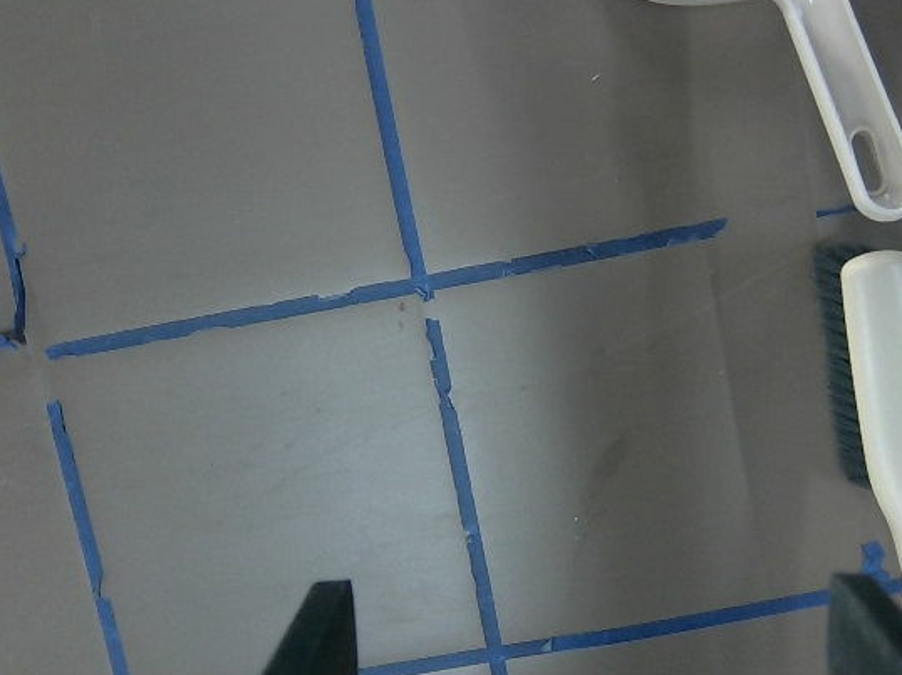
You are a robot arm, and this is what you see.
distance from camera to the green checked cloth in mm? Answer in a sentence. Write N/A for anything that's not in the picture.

N/A

